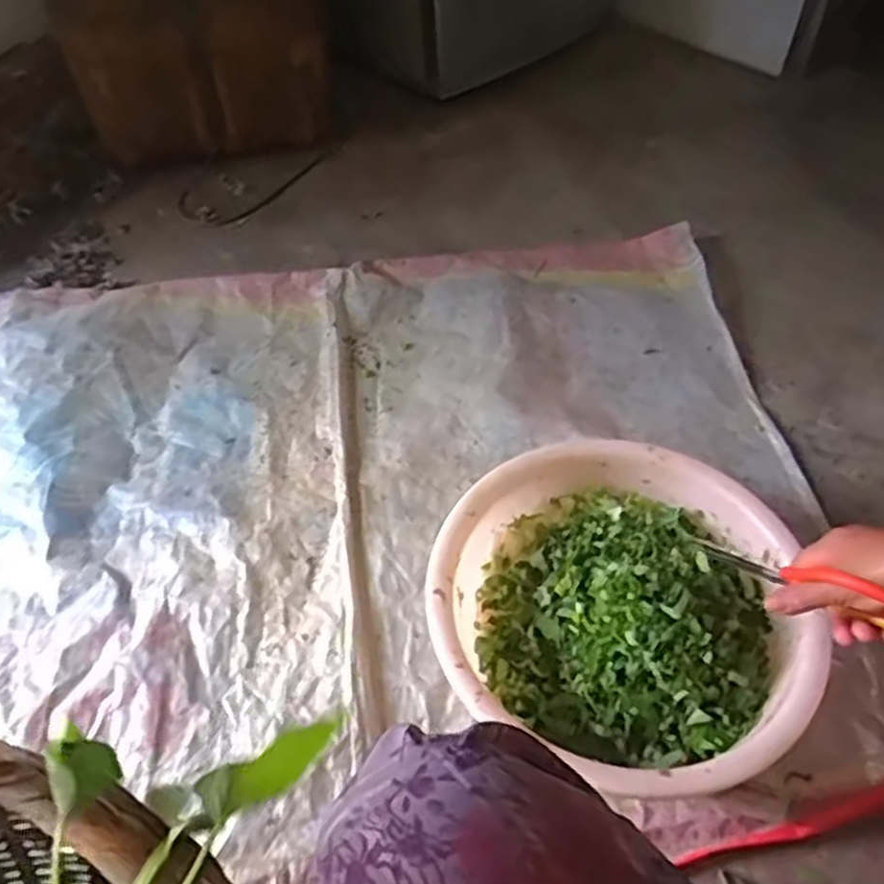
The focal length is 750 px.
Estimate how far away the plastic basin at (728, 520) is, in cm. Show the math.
Edges: (427, 623), (830, 623)
Actual size: about 39.9 cm
Size in the image = 830 - 427 = 403 px
Distance from the camera = focal length * actual size / size in the image = 750 * 39.9 / 403 = 74.3 cm
